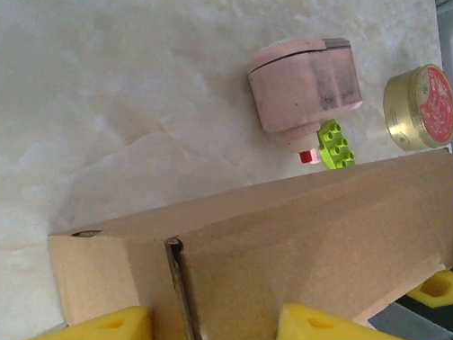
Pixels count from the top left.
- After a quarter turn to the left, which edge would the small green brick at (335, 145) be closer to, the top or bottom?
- Top
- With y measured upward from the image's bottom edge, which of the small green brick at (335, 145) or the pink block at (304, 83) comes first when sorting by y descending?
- The pink block
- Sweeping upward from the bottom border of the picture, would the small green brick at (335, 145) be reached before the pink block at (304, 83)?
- Yes
